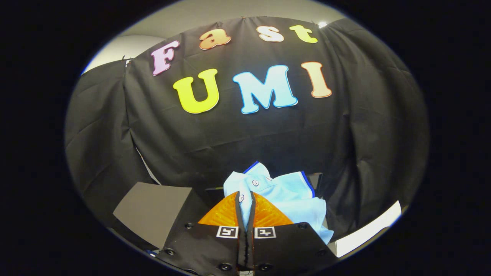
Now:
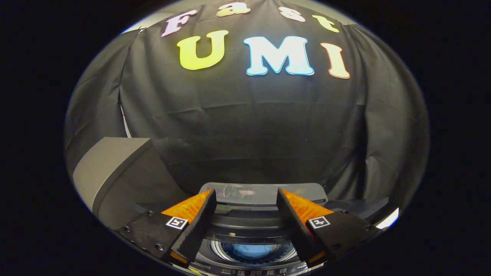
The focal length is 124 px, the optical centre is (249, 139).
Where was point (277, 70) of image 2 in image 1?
[266, 106]
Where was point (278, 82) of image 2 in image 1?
[269, 116]
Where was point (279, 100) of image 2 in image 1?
[269, 127]
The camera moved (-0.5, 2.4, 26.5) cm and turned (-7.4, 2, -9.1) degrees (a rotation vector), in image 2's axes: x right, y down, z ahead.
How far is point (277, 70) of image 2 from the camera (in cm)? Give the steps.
Same point in image 1: (266, 106)
Lens distortion: too large to triangulate
Depth ≈ 42.7 cm
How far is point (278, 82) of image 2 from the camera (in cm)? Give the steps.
Same point in image 1: (269, 116)
Lens distortion: too large to triangulate
Depth ≈ 45.2 cm
